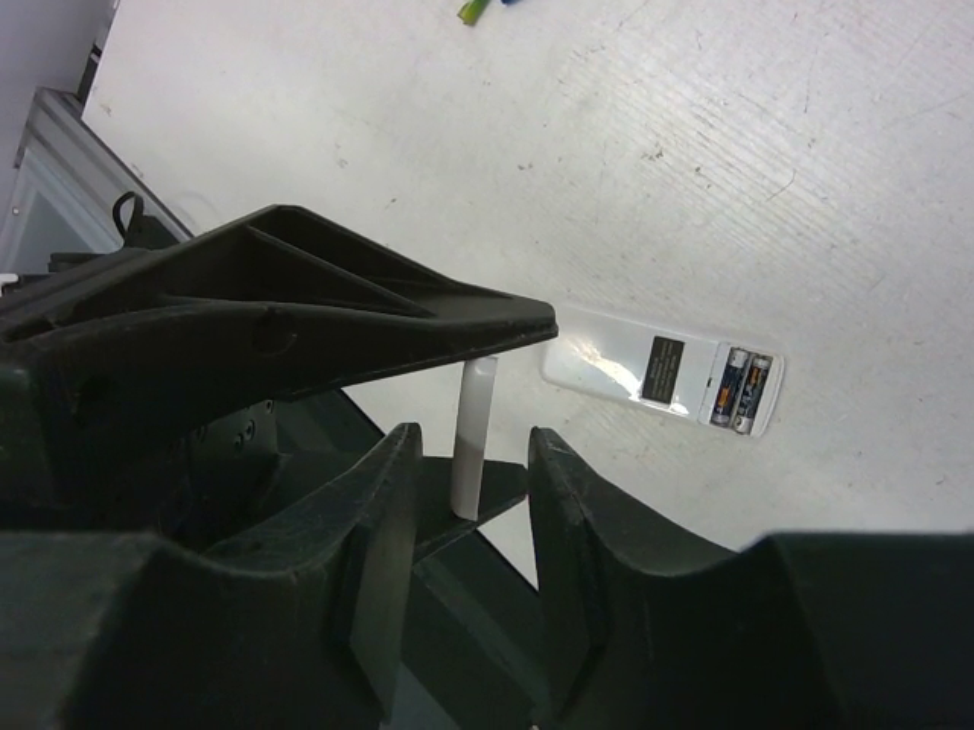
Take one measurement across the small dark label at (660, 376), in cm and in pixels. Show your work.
Physical span ≈ 3.7 cm
Edges: (655, 400), (669, 339)
Apparent span = √((669 − 655)² + (400 − 339)²) = 63 px
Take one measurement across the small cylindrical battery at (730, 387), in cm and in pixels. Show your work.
Physical span ≈ 4.5 cm
Edges: (719, 424), (742, 348)
Apparent span = √((742 − 719)² + (424 − 348)²) = 79 px
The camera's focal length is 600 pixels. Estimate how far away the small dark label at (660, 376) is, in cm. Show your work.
Distance from the camera = focal length × physical span / apparent span = 600 × 3.7 / 63 = 35.2 cm
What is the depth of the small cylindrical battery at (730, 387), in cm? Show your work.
Distance from the camera = focal length × physical span / apparent span = 600 × 4.5 / 79 = 34.2 cm
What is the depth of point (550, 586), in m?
0.095
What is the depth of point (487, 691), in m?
0.439
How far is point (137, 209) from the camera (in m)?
0.527
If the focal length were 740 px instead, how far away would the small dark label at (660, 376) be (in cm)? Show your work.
Distance from the camera = focal length × physical span / apparent span = 740 × 3.7 / 63 = 43.5 cm
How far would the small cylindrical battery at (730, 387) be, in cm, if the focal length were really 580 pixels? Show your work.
Distance from the camera = focal length × physical span / apparent span = 580 × 4.5 / 79 = 33.0 cm
